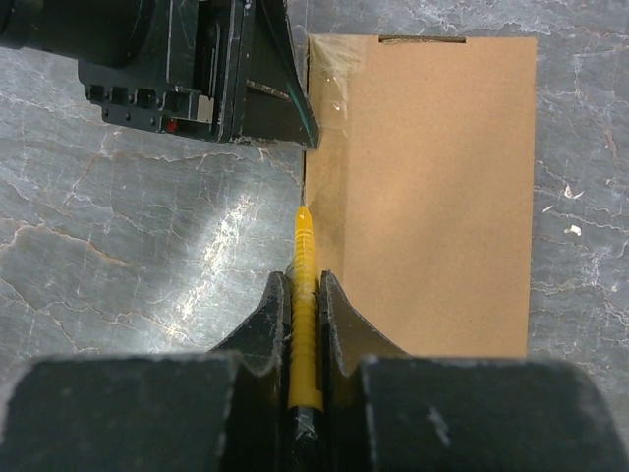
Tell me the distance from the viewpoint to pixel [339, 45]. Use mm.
about 219 millimetres
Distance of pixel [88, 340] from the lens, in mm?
about 261 millimetres
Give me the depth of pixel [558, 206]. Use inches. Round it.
about 10 inches
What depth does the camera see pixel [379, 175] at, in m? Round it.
about 0.22 metres
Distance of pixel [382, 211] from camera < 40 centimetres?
yes
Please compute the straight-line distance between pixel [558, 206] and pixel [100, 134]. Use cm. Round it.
about 31 centimetres
